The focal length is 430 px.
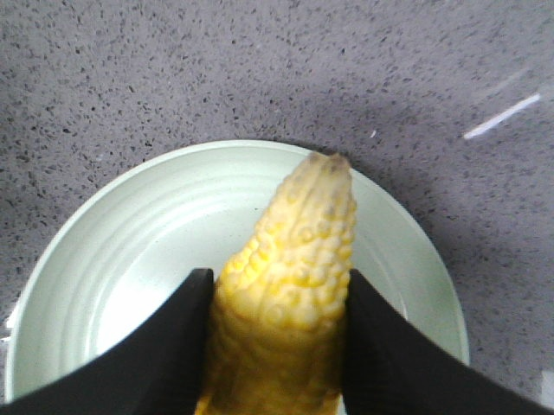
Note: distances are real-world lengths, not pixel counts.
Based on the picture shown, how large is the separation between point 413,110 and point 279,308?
185mm

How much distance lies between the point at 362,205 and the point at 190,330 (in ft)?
0.46

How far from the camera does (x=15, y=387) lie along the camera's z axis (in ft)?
0.61

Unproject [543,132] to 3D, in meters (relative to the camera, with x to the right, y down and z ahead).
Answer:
(0.157, -0.036, 0.254)

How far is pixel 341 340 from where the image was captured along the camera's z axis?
105 mm

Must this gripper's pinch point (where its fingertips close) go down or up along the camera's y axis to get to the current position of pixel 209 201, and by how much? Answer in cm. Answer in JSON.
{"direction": "up", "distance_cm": 2.7}

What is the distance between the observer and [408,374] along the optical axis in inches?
2.76

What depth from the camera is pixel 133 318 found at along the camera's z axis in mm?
213

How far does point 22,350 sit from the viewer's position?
18.8 centimetres

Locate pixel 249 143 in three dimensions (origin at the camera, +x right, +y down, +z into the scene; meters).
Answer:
(-0.013, -0.025, 0.207)

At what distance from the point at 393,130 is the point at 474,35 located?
7.9 centimetres

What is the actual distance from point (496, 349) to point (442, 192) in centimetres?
9.0

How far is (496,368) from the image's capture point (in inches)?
9.24

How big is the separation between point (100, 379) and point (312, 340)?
0.155ft

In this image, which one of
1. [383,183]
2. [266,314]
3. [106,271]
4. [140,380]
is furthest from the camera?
[383,183]

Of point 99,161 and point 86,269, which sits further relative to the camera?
point 99,161

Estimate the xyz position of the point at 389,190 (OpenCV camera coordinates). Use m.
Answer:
(0.063, -0.002, 0.238)

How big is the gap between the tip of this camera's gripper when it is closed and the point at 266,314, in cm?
2.3

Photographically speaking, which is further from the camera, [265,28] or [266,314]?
[265,28]

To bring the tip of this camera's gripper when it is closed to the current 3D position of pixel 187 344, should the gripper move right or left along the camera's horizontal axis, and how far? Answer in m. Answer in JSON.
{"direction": "left", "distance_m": 0.018}

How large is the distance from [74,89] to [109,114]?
0.074 ft

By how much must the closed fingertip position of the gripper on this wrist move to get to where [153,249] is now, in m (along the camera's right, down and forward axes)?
(-0.062, -0.002, 0.095)

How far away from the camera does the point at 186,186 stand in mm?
213

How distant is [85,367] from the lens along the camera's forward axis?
7.1 cm

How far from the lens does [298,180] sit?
0.352ft

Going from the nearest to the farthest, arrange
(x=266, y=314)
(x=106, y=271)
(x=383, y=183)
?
(x=266, y=314), (x=106, y=271), (x=383, y=183)

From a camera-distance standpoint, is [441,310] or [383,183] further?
[383,183]
